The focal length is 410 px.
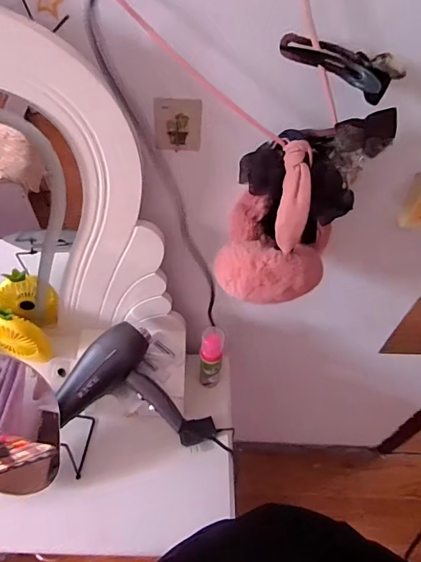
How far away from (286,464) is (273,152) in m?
1.14

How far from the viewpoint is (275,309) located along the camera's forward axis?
847 mm

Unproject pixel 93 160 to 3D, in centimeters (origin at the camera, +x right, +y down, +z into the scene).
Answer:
(-13.8, -14.1, 47.8)

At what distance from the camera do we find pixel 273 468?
4.308 ft

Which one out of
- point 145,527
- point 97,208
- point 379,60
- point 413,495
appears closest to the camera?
point 379,60

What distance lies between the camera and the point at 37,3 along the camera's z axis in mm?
402

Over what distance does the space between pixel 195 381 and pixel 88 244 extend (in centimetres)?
37.3

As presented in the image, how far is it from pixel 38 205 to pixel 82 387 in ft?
4.08

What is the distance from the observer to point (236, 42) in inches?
17.32

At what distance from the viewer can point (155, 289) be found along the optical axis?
673 mm

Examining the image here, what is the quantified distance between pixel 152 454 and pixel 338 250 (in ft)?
1.66

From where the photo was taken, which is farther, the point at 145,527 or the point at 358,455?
the point at 358,455

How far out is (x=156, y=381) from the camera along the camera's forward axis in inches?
27.41

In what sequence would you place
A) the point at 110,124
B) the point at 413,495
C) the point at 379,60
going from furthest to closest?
the point at 413,495
the point at 110,124
the point at 379,60

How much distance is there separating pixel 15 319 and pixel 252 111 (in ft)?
1.55

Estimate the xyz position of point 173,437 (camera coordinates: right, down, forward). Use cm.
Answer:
(-7.0, 29.6, 75.2)

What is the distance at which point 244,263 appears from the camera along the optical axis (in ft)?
1.60

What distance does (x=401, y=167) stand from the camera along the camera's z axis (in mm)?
577

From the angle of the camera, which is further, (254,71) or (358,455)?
(358,455)

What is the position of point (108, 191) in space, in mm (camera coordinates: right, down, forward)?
(-128, -111, 506)

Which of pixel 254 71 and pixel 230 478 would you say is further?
pixel 230 478

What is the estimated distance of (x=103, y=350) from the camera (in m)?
0.64

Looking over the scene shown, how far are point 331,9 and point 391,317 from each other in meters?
0.54
